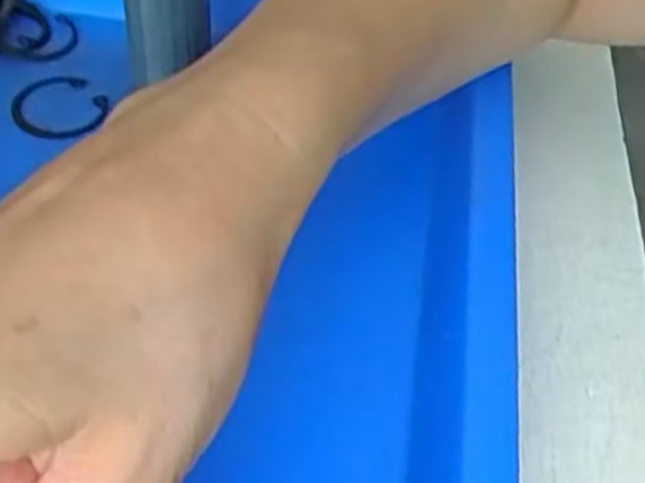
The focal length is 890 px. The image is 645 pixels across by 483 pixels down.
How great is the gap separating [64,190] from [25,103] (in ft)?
0.633

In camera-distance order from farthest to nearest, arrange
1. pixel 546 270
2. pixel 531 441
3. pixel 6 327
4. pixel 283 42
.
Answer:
pixel 546 270
pixel 531 441
pixel 283 42
pixel 6 327

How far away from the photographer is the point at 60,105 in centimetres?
34.4

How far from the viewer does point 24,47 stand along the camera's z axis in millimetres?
364

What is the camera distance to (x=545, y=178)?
338 mm

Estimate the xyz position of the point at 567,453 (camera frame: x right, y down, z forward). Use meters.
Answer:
(0.072, 0.062, 0.261)

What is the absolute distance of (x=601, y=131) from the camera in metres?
0.363

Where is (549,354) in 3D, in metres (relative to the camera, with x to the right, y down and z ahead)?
(0.073, 0.036, 0.286)

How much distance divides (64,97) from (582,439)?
8.91 inches

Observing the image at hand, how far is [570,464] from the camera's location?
0.258 metres

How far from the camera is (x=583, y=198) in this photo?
1.101 ft

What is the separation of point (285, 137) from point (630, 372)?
15.7cm

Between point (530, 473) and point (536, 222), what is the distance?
0.335ft

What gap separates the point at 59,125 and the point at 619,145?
218 millimetres

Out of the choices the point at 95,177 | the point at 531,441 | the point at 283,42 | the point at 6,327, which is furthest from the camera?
the point at 531,441

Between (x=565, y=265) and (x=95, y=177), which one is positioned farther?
(x=565, y=265)

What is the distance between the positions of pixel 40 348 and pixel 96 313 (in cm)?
1.1

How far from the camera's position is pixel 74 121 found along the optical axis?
0.339 meters

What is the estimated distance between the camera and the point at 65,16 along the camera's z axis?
381mm

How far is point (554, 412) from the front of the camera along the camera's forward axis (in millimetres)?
270

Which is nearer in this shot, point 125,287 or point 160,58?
point 125,287

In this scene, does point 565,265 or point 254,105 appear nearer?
point 254,105

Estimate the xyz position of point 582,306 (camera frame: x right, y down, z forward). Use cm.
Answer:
(8.7, 2.2, 30.1)
